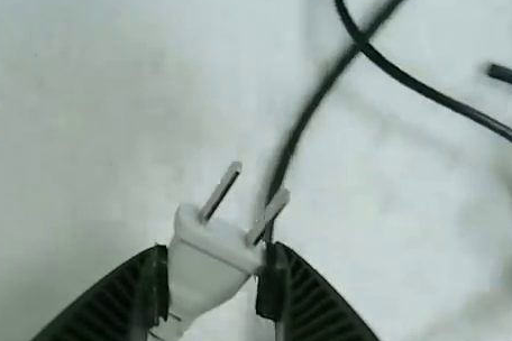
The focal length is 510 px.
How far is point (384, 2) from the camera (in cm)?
16.8
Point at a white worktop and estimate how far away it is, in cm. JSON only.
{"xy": [30, 67], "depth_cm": 17.8}
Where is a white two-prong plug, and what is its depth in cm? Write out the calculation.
Location: (201, 249)
Edge pixels: (169, 252), (246, 281)
Apparent size = √((246 − 169)² + (281 − 252)²) = 82 px
Real size ≈ 2.1 cm
Depth = focal length × real size / apparent size = 510 × 2.1 / 82 = 13.1 cm
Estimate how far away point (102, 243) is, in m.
0.18
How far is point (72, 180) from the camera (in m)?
0.18
